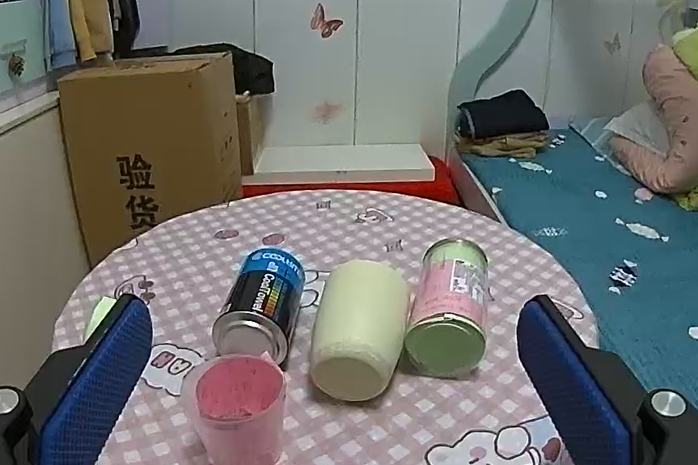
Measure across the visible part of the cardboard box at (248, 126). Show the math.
Real size ≈ 28.2 cm
Opposite edges: (242, 175), (253, 96)
Apparent size = √((253 − 242)² + (175 − 96)²) = 80 px
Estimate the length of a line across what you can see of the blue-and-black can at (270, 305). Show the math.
Real size ≈ 6.1 cm
Opposite edges: (229, 296), (298, 312)
Apparent size = √((298 − 229)² + (312 − 296)²) = 71 px
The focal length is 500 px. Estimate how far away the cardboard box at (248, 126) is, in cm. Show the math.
Distance from the camera = focal length × real size / apparent size = 500 × 28.2 / 80 = 176.2 cm
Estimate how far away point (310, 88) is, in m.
1.933
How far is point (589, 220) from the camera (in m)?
1.243
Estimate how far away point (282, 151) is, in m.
1.938
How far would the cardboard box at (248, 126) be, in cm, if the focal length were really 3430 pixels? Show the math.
Distance from the camera = focal length × real size / apparent size = 3430 × 28.2 / 80 = 1209.1 cm
